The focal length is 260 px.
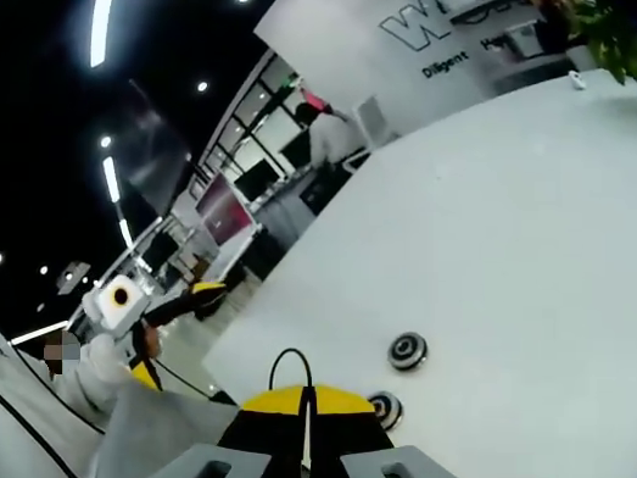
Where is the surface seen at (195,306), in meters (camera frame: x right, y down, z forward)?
(-0.162, 0.087, 0.302)

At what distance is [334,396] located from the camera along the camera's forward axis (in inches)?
3.35

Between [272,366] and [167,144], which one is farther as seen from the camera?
[167,144]

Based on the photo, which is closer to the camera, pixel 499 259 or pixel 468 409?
pixel 468 409

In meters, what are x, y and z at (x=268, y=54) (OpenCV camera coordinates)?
(-0.645, -2.592, 2.857)

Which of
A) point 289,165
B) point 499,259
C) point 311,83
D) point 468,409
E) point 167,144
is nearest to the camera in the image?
point 468,409

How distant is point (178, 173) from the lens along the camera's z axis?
69.3cm

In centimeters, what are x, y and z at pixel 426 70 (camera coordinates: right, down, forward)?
(103.1, -160.4, 188.3)

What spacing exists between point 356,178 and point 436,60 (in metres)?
1.890

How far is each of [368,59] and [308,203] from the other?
155.8cm

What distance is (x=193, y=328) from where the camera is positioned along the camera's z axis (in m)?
3.612

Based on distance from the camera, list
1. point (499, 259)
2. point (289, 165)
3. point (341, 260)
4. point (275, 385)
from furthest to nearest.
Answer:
1. point (289, 165)
2. point (341, 260)
3. point (275, 385)
4. point (499, 259)

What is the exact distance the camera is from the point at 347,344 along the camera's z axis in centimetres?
32.4

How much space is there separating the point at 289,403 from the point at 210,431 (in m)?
0.318

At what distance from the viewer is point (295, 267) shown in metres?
0.675

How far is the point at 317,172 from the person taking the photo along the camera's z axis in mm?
2321

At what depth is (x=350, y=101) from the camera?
232.1cm

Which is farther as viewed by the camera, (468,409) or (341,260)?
(341,260)

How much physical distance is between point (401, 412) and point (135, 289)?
34.9cm

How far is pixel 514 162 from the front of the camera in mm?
370

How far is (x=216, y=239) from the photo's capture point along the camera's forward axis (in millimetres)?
1041

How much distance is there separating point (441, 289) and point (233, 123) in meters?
4.818

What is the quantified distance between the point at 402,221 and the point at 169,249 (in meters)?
3.753
